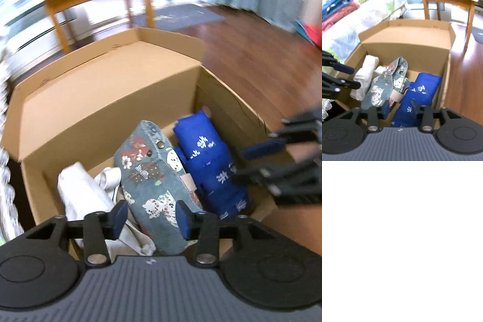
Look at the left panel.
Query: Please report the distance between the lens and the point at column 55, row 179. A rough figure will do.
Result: Maybe 31 cm.
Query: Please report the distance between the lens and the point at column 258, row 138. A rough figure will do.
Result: Maybe 26 cm.
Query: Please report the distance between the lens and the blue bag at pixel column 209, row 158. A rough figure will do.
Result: Maybe 29 cm.
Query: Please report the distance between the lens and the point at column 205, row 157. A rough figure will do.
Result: Maybe 29 cm.
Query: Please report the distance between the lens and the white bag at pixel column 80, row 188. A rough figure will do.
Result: Maybe 26 cm.
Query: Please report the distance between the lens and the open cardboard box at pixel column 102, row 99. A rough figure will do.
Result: Maybe 28 cm.
